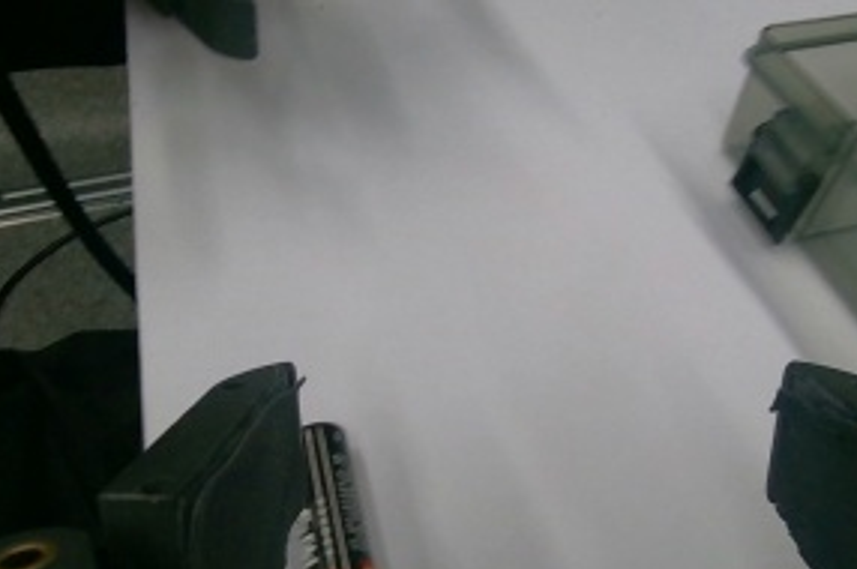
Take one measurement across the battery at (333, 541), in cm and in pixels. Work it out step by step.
Actual size: about 1.3 cm
Endpoints: (303, 546), (365, 536)
Size in the image = sqrt((365 - 303)^2 + (546 - 536)^2) = 63 px
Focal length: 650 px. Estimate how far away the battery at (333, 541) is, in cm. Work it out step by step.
Distance = focal length * actual size / size in the image = 650 * 1.3 / 63 = 13.4 cm
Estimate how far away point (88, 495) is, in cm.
23.6
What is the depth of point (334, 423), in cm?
15.0
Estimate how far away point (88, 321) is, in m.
0.97
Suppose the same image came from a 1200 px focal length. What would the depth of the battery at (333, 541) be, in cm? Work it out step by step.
Distance = focal length * actual size / size in the image = 1200 * 1.3 / 63 = 24.8 cm
